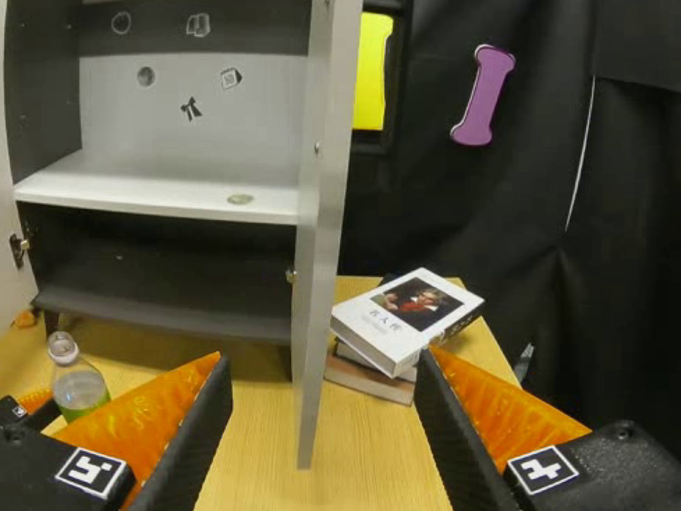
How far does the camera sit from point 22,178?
483mm

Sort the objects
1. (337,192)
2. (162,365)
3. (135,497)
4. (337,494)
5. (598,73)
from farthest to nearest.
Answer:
1. (598,73)
2. (162,365)
3. (337,494)
4. (337,192)
5. (135,497)

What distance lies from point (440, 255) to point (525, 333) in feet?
1.593

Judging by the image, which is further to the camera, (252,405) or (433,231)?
(433,231)

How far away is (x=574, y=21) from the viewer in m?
0.799

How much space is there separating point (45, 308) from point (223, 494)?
40.8 centimetres

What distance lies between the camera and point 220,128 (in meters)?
0.621

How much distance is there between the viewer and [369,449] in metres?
0.516

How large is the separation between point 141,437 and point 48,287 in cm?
60.4

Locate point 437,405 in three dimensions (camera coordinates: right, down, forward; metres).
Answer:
(0.032, 0.056, 0.126)

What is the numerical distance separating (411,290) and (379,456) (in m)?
0.336

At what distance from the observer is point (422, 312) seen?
67.8 cm

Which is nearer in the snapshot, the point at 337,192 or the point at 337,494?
the point at 337,192

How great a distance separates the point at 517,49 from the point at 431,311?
74.4cm

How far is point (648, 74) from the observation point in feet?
2.381

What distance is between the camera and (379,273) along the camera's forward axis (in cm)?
111.6

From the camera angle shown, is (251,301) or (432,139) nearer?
(251,301)

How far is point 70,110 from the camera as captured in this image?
569 mm

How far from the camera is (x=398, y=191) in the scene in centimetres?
100.5

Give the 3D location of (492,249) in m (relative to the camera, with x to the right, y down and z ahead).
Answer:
(0.422, -0.010, 1.120)

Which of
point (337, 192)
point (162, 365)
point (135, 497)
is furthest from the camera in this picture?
point (162, 365)

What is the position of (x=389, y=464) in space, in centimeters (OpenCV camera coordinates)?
(6.9, 32.0, 49.2)

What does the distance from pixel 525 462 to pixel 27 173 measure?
68.6 centimetres
